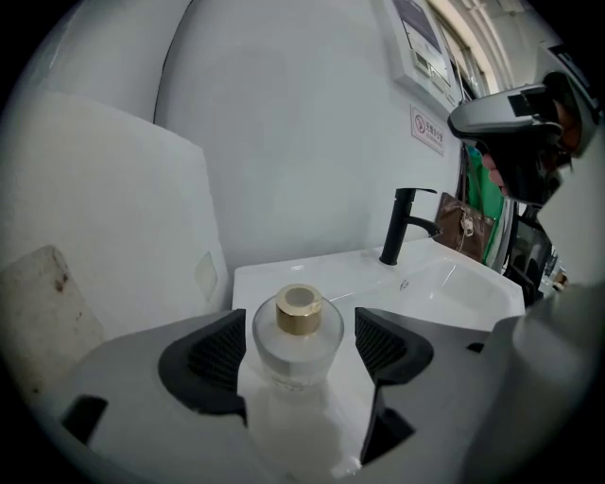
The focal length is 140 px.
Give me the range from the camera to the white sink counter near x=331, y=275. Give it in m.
0.261
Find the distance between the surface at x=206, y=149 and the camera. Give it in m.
0.201
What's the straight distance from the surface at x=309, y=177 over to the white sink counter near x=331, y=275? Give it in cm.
20.3
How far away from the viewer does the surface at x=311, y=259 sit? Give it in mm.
305
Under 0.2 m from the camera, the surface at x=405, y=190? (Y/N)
N
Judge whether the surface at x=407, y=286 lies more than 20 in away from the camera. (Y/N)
N
